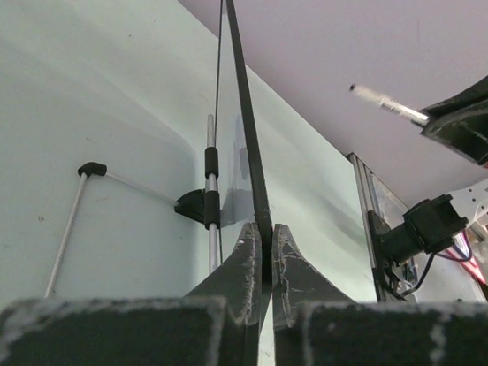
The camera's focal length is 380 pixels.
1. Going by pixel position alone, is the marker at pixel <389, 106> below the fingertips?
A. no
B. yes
A
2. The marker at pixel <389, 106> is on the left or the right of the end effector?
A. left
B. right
B
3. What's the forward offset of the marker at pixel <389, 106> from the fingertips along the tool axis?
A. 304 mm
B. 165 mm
B
